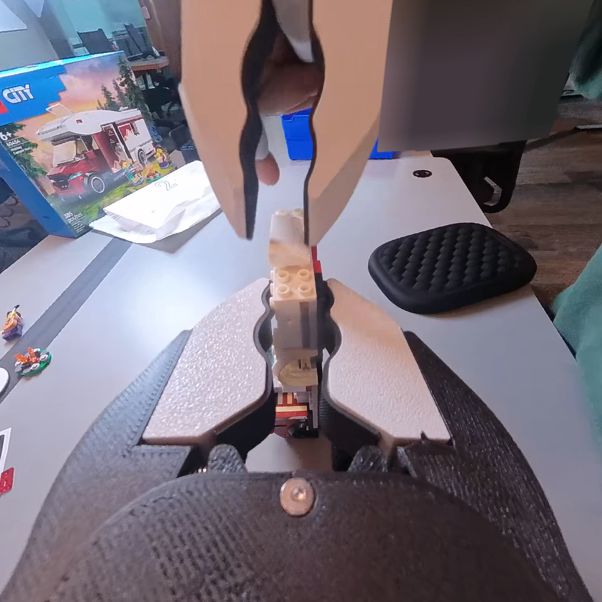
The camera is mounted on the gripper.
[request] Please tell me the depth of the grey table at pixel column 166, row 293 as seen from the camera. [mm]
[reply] 383 millimeters or so.
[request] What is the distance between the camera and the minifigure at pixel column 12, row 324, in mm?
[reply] Close to 341 millimeters.
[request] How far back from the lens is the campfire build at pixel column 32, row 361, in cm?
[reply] I'd say 31.0 centimeters.
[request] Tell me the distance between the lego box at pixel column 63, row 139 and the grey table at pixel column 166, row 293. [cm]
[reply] roughly 33.0 centimeters
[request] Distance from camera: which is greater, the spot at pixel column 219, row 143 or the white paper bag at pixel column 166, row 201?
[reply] The farther one is the white paper bag at pixel column 166, row 201.
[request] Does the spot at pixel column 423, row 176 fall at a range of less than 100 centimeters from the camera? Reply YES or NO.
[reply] YES
